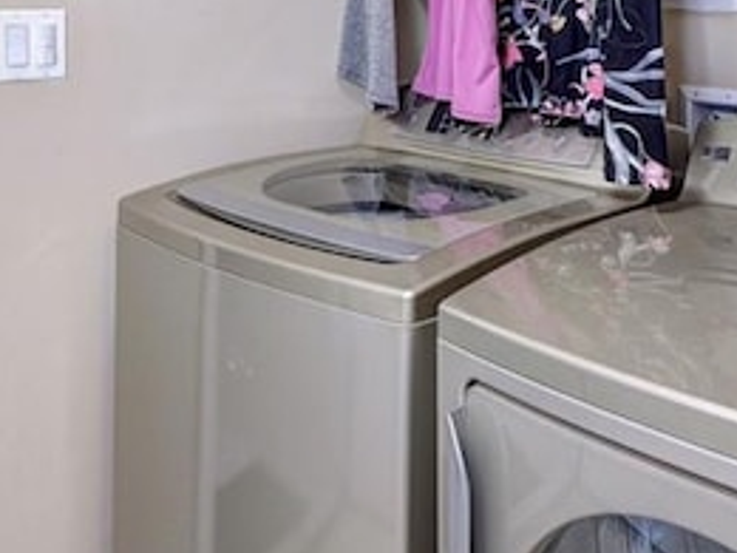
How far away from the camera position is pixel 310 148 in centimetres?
210

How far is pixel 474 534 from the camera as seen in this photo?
109 centimetres

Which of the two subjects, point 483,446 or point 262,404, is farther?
point 262,404

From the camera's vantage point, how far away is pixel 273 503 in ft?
4.43

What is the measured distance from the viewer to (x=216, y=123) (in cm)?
197

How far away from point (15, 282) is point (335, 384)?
0.76m

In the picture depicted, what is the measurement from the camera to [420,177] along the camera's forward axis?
5.89ft

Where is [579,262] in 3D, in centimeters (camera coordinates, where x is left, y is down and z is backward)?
(-25, -2, -121)

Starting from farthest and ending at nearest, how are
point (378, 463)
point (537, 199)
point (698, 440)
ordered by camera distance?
point (537, 199) → point (378, 463) → point (698, 440)

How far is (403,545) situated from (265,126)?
3.53 ft

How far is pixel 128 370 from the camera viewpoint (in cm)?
169

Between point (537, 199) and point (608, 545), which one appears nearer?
point (608, 545)

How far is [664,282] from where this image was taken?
112 cm

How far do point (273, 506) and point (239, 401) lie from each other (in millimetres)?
147

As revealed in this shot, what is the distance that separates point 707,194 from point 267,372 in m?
0.69

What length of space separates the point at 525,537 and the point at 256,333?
476 millimetres

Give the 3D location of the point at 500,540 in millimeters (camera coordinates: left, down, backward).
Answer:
(-136, 269, -1064)

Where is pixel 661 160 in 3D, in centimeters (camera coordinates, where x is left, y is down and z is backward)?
(-45, -18, -156)

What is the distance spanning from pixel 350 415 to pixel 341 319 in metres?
0.11

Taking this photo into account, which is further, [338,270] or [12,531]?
[12,531]

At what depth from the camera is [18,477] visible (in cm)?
181

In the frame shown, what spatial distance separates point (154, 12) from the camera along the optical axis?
72.9 inches

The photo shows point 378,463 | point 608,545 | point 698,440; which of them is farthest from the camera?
point 378,463
